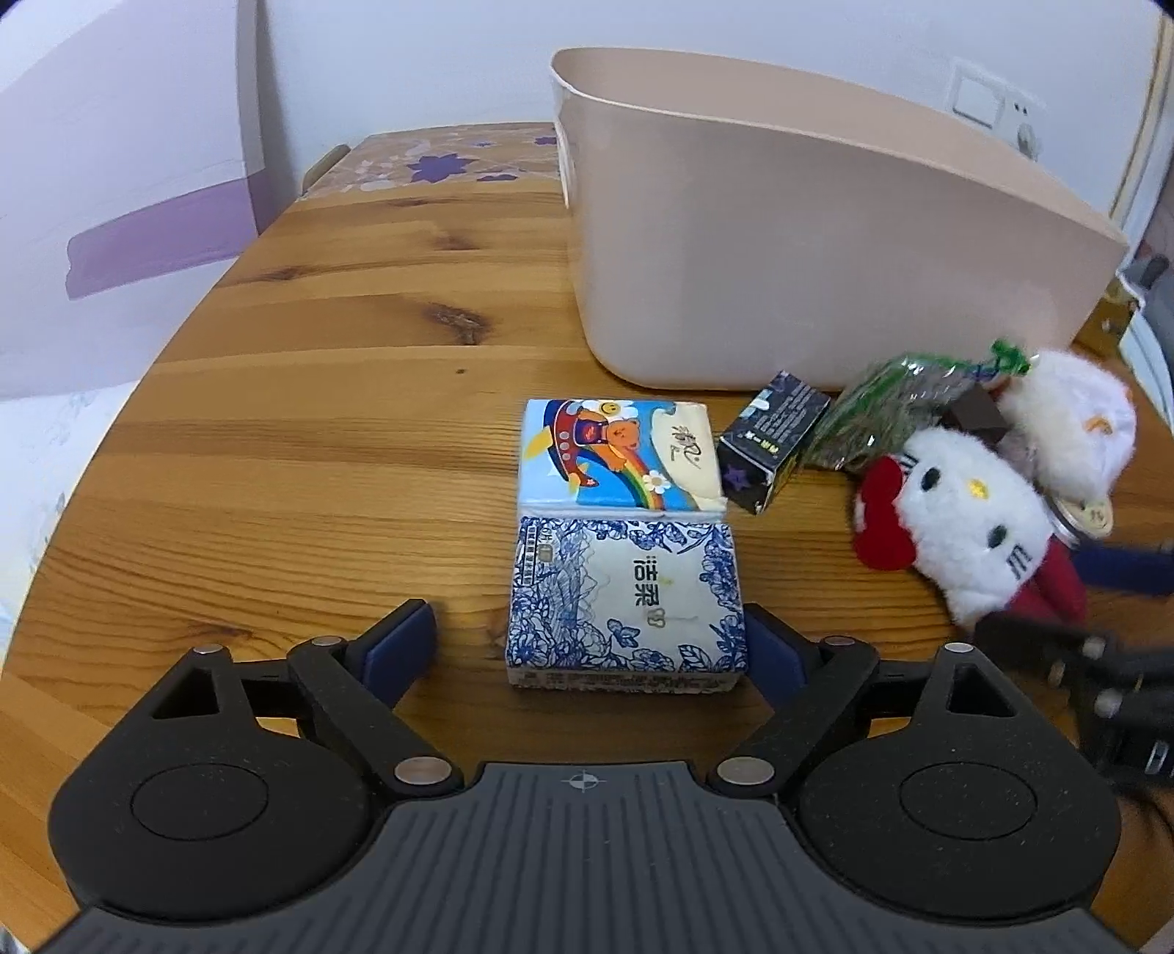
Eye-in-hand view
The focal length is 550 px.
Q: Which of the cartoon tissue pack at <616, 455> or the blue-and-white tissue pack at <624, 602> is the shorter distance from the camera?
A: The blue-and-white tissue pack
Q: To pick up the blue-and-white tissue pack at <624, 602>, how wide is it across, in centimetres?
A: 6.3 centimetres
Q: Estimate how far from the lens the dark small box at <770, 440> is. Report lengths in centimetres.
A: 18.0 centimetres
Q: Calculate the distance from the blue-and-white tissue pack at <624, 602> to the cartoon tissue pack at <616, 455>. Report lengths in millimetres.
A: 51 millimetres
